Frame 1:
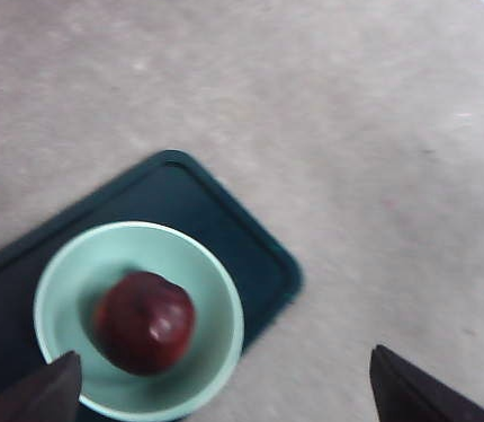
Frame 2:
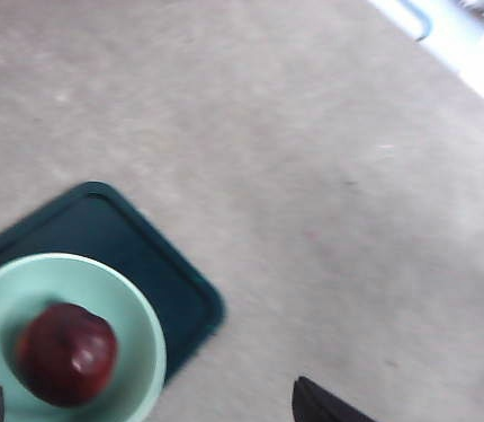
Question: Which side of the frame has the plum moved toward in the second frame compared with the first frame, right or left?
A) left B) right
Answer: A

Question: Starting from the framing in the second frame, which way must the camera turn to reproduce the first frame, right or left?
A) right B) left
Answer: B

